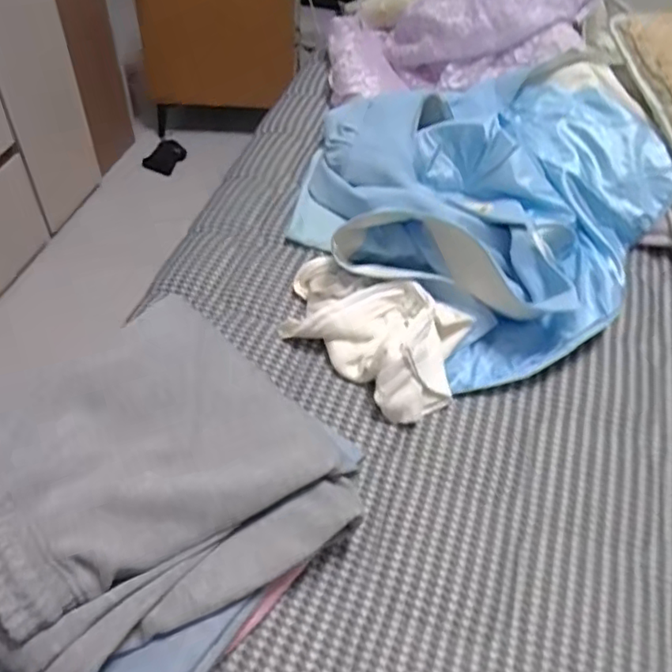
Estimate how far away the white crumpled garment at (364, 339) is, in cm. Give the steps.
Edge pixels: (291, 286), (449, 386)
Physical size ≈ 20.7 cm
Size in the image = sqrt((449 - 291)^2 + (386 - 286)^2) = 187 px
Focal length ≈ 630 px
Distance = focal length * physical size / size in the image = 630 * 20.7 / 187 = 69.7 cm
